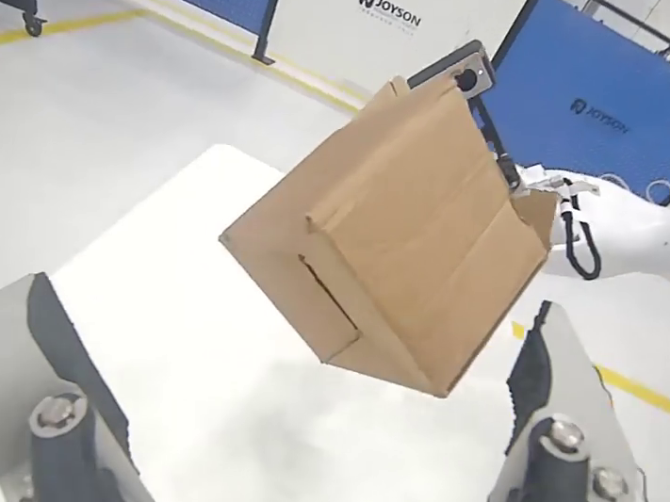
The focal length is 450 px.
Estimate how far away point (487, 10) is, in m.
2.610
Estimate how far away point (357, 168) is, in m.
0.134
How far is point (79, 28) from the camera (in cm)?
238.1
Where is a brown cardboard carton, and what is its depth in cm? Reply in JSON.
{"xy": [395, 250], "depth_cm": 13.6}
